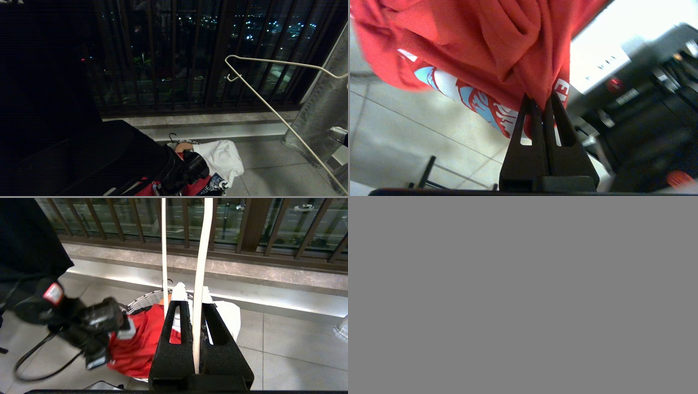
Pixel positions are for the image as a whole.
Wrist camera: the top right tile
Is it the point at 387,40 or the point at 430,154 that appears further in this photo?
the point at 430,154

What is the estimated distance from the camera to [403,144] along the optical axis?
0.79 metres

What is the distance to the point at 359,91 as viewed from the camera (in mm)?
621

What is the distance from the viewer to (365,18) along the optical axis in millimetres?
166

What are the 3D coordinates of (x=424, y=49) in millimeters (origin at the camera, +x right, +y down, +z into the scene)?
(-94, -46, 166)

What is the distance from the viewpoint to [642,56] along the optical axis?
0.998ft

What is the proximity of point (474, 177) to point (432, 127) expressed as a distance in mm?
415

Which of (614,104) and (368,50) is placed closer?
(368,50)

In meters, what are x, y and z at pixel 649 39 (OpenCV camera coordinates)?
(0.200, -0.094, 0.286)

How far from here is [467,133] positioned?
75.5 cm

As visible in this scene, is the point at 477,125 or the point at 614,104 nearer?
the point at 614,104

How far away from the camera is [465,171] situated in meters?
0.93

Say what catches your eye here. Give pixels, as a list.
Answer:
- garment [502, 41]

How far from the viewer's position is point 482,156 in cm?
85.2

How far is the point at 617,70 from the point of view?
32.3 cm

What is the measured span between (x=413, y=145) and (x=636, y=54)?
889 mm

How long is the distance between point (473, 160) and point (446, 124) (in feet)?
0.86
